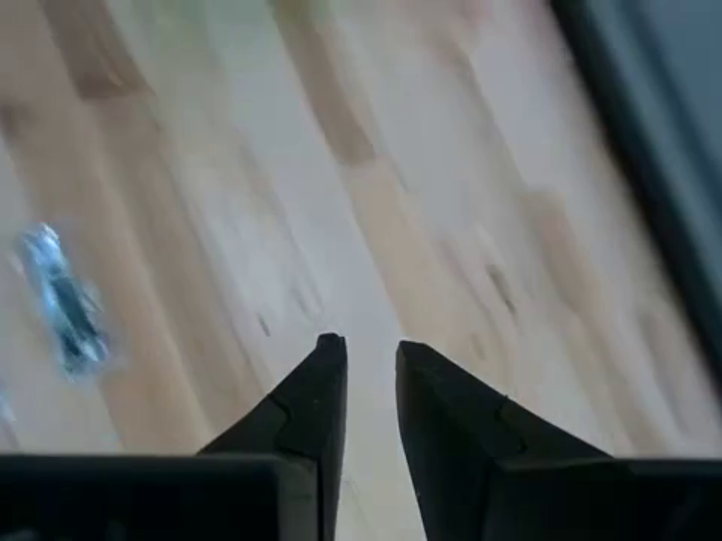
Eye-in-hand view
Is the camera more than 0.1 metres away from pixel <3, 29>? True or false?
true

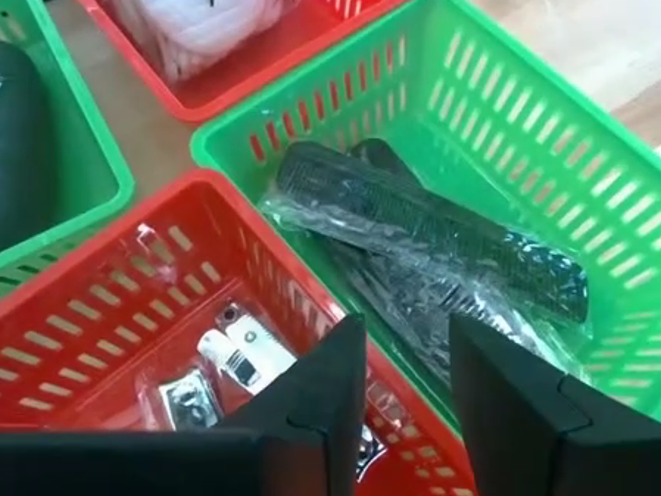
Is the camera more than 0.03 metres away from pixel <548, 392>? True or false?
true

